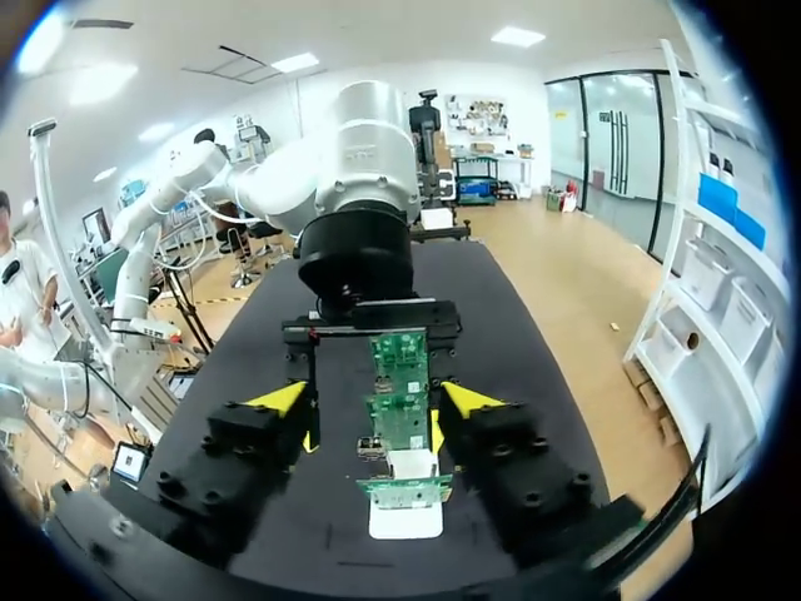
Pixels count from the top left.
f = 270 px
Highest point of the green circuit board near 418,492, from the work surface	145 millimeters.
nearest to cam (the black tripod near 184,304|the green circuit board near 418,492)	The green circuit board.
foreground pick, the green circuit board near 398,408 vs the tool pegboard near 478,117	The green circuit board.
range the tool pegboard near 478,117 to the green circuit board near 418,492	4356 millimeters.
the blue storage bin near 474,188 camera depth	3495 millimeters.
